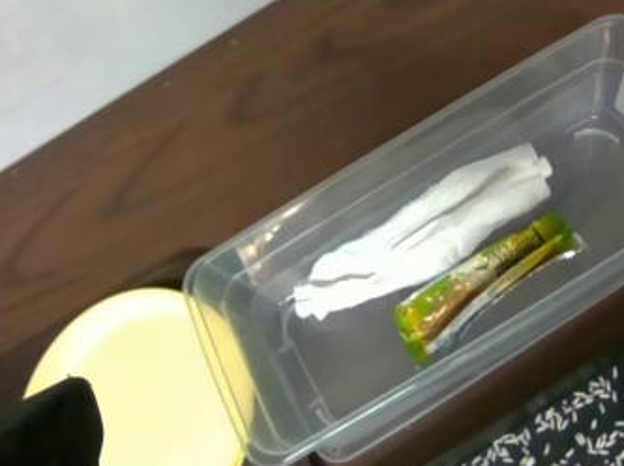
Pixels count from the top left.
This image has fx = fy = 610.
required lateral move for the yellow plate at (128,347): left
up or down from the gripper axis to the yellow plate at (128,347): down
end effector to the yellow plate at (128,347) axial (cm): 31.1
